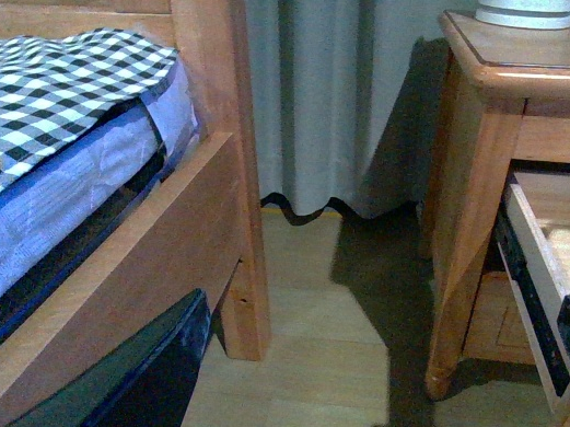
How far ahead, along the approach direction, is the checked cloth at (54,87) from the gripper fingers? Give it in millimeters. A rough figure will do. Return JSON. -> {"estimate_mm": 239}
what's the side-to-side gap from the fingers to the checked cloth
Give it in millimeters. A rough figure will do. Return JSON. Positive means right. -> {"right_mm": -216}
